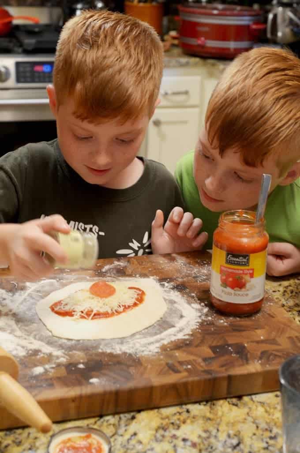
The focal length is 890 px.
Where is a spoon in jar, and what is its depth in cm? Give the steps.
Location: (263, 196)
Edges: (256, 222), (267, 174)
Size in the image = sqrt((267 - 256)**2 + (222 - 174)**2) = 49 px
Real size ~ 7.9 cm
Distance = focal length * real size / size in the image = 890 * 7.9 / 49 = 143.5 cm
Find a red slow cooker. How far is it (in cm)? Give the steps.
Location: (219, 29)
Edges: (180, 29), (265, 28)
Size in the image = sqrt((265 - 180)**2 + (29 - 28)**2) = 85 px
Real size ~ 30.6 cm
Distance = focal length * real size / size in the image = 890 * 30.6 / 85 = 320.4 cm
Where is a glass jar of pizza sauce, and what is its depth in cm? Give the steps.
Location: (238, 263)
Edges: (236, 314), (241, 210)
Size in the image = sqrt((241 - 236)**2 + (314 - 210)**2) = 104 px
Real size ~ 16.8 cm
Distance = focal length * real size / size in the image = 890 * 16.8 / 104 = 143.8 cm
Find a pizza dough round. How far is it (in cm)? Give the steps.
Location: (105, 323)
Edges: (41, 320), (166, 306)
Size in the image = sqrt((166 - 41)**2 + (320 - 306)**2) = 126 px
Real size ~ 20.2 cm
Distance = focal length * real size / size in the image = 890 * 20.2 / 126 = 142.7 cm
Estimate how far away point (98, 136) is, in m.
1.58
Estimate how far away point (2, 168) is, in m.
1.71
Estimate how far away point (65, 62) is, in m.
1.60
